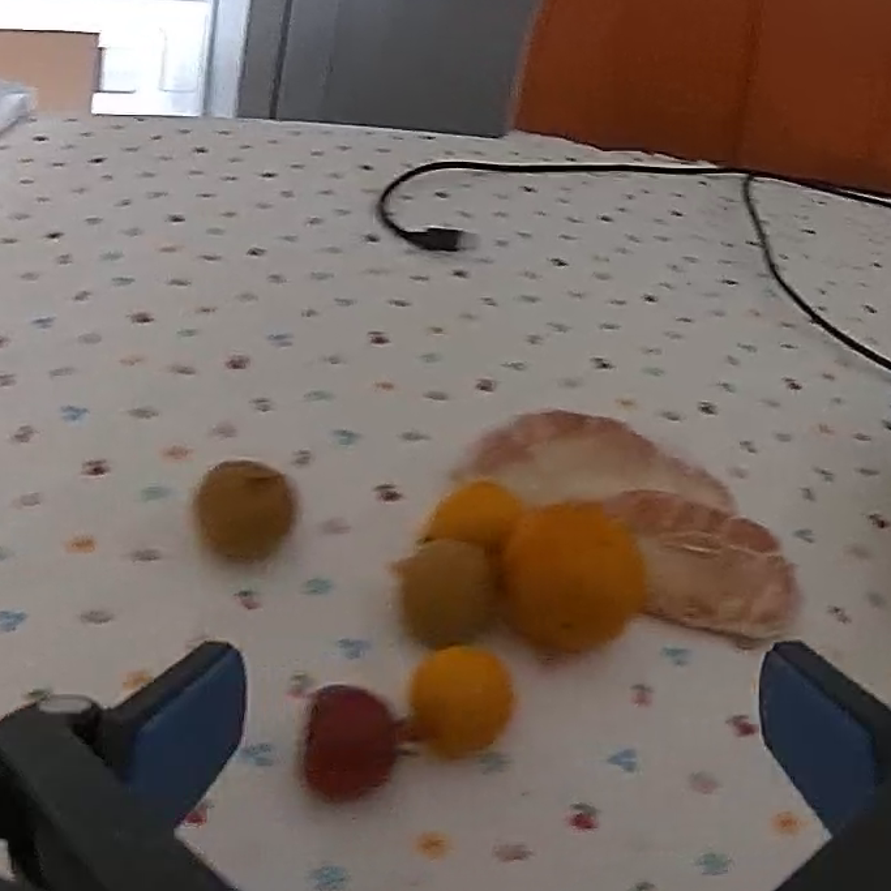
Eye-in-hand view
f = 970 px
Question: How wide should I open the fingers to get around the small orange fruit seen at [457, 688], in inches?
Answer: 0.9 in

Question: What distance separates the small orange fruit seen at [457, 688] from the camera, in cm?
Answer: 21.2 cm

